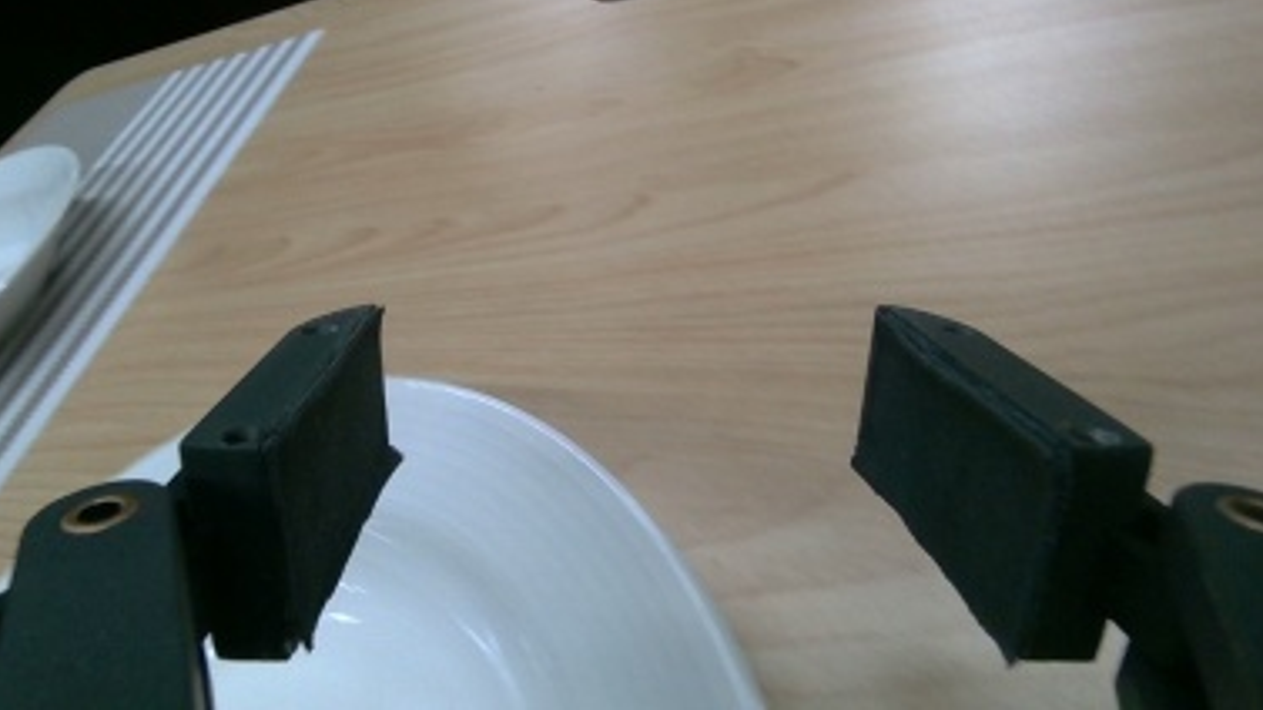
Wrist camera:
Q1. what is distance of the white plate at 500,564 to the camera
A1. 13.2 centimetres

